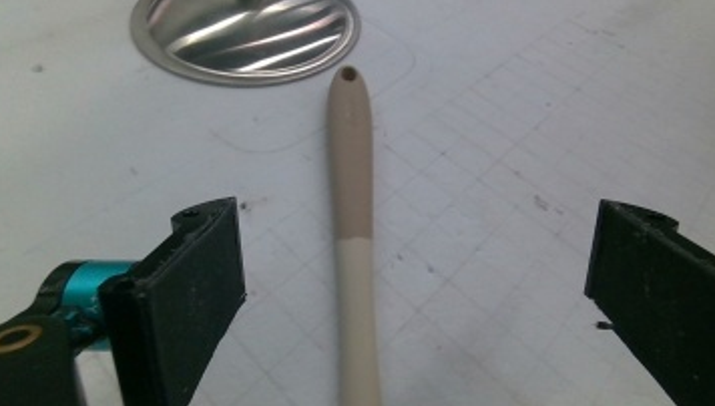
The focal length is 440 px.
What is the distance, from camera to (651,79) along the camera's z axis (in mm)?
299

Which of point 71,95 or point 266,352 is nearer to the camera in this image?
point 266,352

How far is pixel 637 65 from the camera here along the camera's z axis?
0.308 meters

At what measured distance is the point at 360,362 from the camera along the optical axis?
164mm

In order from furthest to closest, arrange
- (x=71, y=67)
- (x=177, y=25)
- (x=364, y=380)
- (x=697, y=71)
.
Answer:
(x=697, y=71)
(x=177, y=25)
(x=71, y=67)
(x=364, y=380)

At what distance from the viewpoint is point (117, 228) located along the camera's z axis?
192mm

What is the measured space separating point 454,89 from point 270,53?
11.7 centimetres

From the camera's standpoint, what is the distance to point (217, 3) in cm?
29.2

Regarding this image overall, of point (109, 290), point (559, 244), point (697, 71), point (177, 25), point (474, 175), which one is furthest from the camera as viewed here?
point (697, 71)

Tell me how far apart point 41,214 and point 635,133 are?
1.050 ft

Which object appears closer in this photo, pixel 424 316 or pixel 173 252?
pixel 173 252

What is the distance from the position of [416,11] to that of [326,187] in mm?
185

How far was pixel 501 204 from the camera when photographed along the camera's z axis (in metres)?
0.217

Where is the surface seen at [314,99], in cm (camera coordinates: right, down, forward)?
(-2.5, -6.0, 25.4)

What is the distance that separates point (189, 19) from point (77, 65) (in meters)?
0.071

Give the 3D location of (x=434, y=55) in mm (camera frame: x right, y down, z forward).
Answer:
(52, -100, 292)

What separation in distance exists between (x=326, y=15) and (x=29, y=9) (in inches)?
7.46

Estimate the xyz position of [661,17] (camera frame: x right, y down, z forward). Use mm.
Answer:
(258, -158, 357)

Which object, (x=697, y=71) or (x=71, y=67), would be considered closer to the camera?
(x=71, y=67)

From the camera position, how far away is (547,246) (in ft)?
0.671

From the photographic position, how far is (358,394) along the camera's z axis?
6.20 inches

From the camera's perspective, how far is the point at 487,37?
31.2cm

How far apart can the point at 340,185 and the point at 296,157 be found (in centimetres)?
3.3
